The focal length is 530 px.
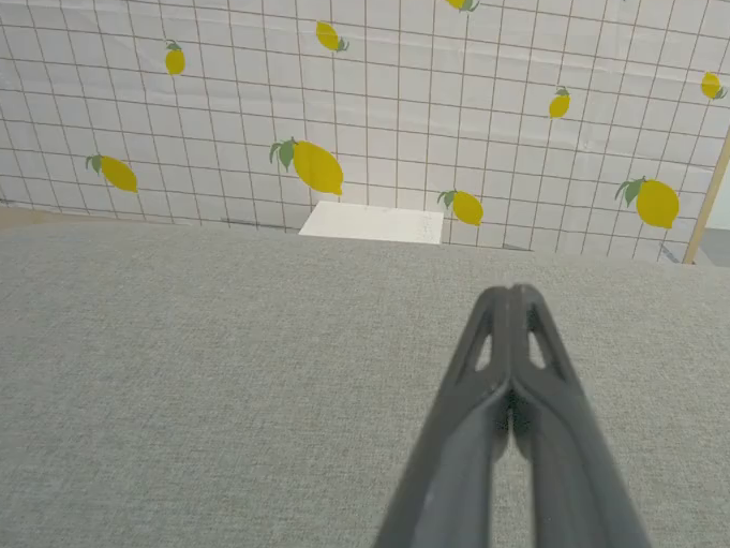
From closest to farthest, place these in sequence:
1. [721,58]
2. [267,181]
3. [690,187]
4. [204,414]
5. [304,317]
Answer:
[204,414] → [304,317] → [721,58] → [690,187] → [267,181]

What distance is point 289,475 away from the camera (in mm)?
235

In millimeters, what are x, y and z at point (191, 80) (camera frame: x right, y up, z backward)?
(-264, 303, -885)

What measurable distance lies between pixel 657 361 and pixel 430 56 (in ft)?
2.093

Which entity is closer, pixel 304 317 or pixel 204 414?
pixel 204 414

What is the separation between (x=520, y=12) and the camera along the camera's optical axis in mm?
720

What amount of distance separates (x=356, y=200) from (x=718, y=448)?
0.774m

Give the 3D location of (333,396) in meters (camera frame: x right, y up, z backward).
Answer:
(-0.015, -0.060, -0.271)

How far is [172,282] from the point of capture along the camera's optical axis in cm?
37.2

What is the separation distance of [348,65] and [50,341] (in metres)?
0.625

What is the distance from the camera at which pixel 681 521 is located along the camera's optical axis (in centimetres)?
19.6

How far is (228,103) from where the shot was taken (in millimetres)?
892

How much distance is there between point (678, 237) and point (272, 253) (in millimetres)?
774

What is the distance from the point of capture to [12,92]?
0.959 metres

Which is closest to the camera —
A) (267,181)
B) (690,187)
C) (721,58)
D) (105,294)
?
(105,294)

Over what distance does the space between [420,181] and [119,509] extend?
74.2 cm

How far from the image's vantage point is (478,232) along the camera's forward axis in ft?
3.025

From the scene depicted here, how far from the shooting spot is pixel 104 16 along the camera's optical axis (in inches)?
33.66

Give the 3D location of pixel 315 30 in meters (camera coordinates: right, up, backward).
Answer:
(-0.071, 0.361, -0.798)

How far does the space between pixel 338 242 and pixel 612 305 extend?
21.4cm

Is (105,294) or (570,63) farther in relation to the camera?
(570,63)

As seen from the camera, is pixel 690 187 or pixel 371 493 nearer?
pixel 371 493

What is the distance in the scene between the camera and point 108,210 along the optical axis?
105.4 centimetres
